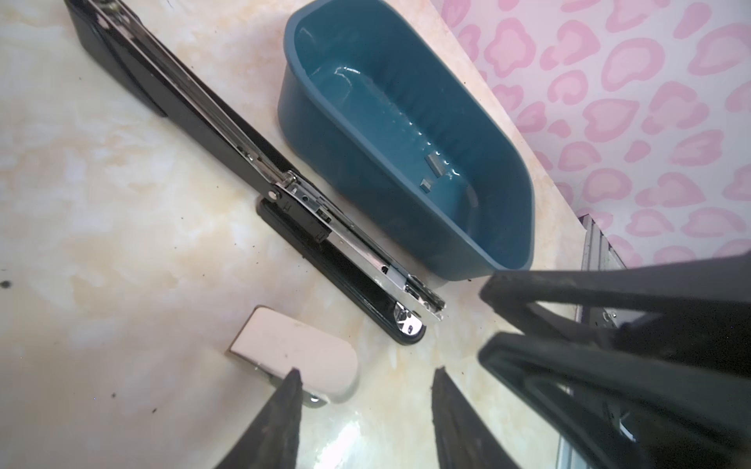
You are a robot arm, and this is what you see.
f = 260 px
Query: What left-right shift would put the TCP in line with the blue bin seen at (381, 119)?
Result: right 0.021 meters
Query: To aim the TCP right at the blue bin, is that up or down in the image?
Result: up
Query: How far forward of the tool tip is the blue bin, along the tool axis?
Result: 0.237 meters
